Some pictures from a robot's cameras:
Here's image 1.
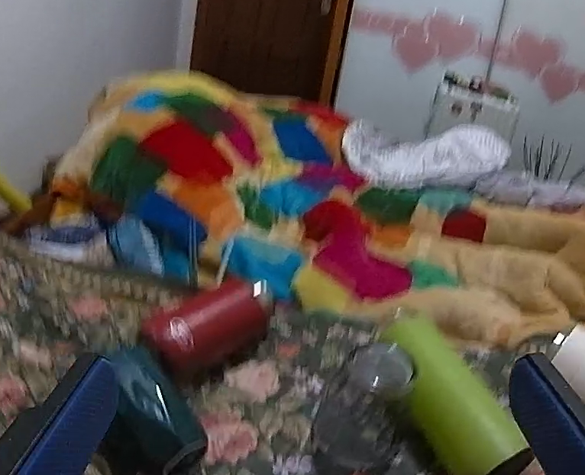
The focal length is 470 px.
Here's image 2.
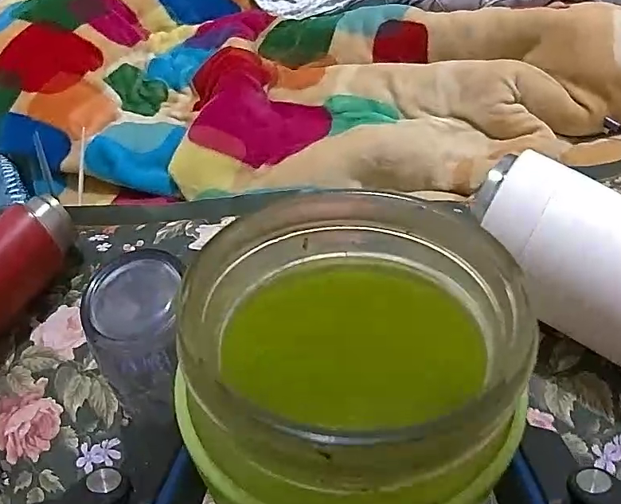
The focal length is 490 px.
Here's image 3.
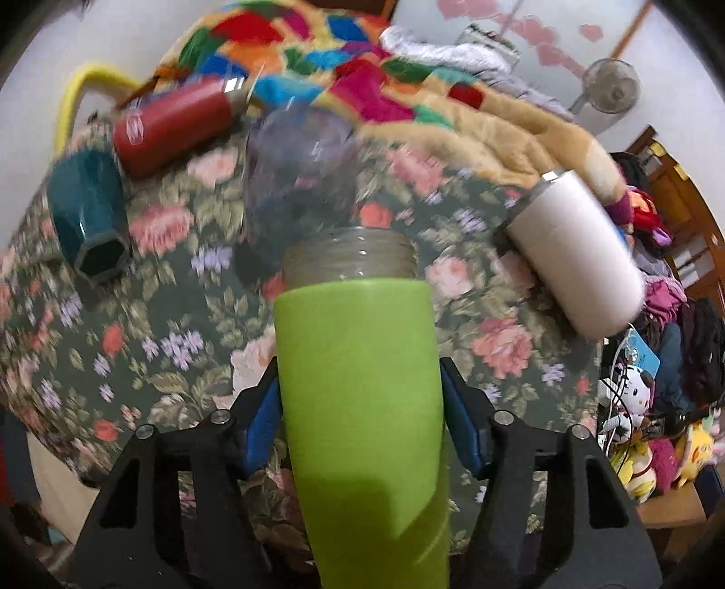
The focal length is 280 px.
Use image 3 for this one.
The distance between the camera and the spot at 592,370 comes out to 198 mm.
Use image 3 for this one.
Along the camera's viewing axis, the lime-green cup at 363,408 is 81 mm out.
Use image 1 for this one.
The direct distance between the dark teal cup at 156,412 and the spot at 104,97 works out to 973 mm.
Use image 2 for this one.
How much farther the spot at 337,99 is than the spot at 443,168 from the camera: 94 mm.
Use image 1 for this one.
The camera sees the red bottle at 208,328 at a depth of 380 mm.
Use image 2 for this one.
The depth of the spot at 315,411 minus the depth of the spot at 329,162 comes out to -411 mm.
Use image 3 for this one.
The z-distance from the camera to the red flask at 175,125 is 154 mm.
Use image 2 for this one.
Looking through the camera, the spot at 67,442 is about 236 mm away.
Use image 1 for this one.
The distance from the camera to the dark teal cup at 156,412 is 288 mm.
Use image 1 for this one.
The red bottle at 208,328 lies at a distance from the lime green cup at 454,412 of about 206 mm.
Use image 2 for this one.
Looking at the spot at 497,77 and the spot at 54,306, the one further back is the spot at 497,77.
